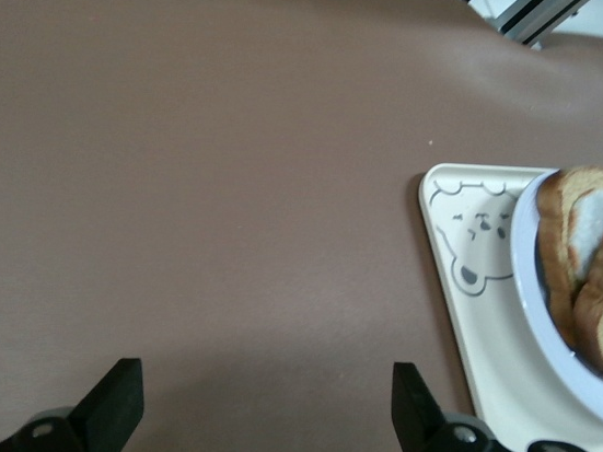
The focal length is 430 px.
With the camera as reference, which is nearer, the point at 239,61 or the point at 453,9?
the point at 239,61

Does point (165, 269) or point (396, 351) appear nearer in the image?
point (165, 269)

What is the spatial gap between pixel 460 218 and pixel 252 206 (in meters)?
0.185

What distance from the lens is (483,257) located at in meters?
0.361

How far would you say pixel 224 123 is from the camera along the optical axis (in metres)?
0.308

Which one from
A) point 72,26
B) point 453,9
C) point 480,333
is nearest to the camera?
point 72,26

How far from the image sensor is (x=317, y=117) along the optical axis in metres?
0.344

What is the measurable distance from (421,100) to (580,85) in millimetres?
274

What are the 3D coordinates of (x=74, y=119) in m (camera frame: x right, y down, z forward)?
(-0.144, -0.067, 0.265)

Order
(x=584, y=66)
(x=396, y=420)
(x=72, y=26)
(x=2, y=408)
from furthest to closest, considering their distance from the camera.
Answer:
1. (x=584, y=66)
2. (x=72, y=26)
3. (x=2, y=408)
4. (x=396, y=420)

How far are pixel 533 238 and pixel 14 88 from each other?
392mm

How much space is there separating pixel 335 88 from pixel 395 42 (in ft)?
0.341

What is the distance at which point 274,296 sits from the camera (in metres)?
0.277

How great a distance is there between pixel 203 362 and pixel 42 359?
8.3 centimetres

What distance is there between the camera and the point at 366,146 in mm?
354

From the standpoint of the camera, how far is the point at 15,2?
0.276 meters

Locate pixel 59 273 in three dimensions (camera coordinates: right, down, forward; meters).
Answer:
(-0.134, 0.026, 0.231)

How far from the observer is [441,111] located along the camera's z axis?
1.338 feet

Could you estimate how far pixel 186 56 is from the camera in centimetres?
31.5

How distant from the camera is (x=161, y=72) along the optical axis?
0.301m

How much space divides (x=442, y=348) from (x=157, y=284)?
209 mm

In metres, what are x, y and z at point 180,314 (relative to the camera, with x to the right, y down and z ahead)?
(-0.072, 0.052, 0.249)
